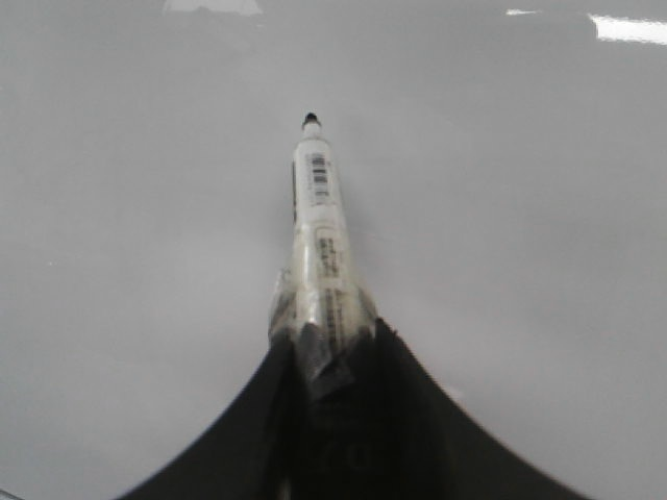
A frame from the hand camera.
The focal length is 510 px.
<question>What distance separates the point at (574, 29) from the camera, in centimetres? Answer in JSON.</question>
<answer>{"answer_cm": 19.0}</answer>
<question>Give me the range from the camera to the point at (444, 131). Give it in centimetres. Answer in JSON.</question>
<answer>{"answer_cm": 21.8}</answer>
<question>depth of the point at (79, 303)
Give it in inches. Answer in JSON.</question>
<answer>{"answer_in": 13.1}</answer>
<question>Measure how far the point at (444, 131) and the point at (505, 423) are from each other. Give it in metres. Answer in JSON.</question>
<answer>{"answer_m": 0.145}</answer>
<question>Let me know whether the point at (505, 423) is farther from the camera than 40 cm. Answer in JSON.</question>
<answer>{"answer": false}</answer>
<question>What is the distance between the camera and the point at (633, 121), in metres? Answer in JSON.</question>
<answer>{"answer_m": 0.193}</answer>
